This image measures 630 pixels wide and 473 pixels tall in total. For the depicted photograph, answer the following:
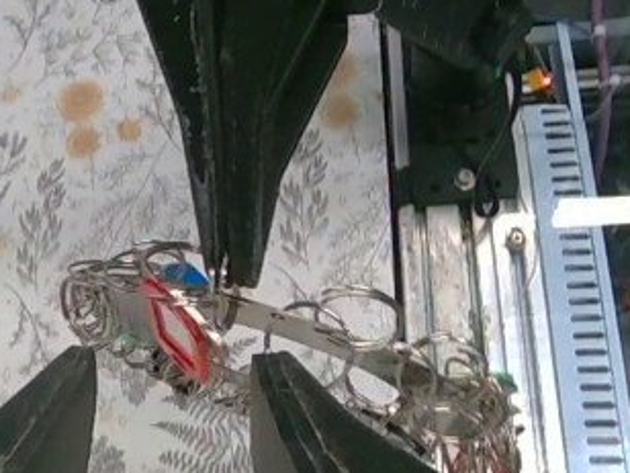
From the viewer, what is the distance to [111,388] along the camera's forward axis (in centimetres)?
53.7

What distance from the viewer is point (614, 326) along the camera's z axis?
0.53 metres

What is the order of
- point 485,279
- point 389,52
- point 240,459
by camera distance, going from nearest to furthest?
point 240,459 < point 485,279 < point 389,52

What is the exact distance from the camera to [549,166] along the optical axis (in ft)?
1.91

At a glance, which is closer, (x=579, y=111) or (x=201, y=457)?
(x=201, y=457)

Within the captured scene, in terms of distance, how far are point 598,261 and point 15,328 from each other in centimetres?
40.6

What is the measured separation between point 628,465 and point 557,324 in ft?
0.30

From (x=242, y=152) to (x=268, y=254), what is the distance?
0.40 m

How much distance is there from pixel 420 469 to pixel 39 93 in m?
0.62

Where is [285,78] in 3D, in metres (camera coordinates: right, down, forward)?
(-0.007, -0.036, 0.188)

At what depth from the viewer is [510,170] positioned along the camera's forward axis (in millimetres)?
577

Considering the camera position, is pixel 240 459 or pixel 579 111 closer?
pixel 240 459

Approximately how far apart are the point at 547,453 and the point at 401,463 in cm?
44.2

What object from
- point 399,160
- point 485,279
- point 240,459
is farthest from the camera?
point 399,160

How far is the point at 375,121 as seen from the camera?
608 millimetres

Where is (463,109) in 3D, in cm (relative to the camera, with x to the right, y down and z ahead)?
(10.2, -8.9, 58.8)

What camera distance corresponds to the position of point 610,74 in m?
0.60

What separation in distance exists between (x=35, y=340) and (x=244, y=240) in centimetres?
42.3

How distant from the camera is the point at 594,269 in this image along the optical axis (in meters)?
0.55

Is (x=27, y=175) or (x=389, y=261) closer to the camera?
(x=389, y=261)

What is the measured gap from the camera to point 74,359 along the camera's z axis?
0.13 metres

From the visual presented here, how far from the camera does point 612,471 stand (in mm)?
495

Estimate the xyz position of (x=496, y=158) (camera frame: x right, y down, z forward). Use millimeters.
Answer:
(123, -53, 580)
